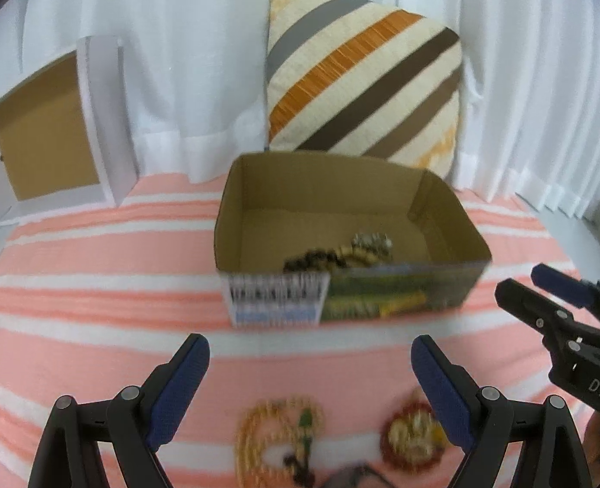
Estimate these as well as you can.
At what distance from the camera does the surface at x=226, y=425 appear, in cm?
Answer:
Somewhere near 17.6 centimetres.
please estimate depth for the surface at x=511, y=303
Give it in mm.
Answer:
Roughly 112 millimetres.
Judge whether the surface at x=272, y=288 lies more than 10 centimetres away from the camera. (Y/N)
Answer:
Y.
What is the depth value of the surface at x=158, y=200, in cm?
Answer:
About 41.2 centimetres.
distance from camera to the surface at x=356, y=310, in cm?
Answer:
That's 24.9 centimetres.
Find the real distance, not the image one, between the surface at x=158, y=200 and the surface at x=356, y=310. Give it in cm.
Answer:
The distance is about 36.8 centimetres.
